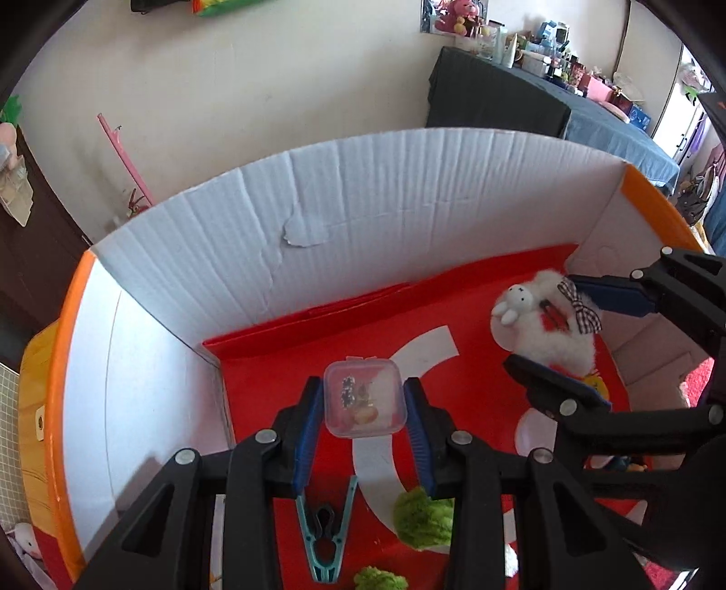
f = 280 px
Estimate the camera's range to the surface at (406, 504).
Around 0.10m.

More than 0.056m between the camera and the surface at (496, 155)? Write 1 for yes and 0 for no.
1

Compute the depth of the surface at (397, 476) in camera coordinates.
Around 0.12m.

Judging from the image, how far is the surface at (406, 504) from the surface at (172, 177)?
Around 1.37m.

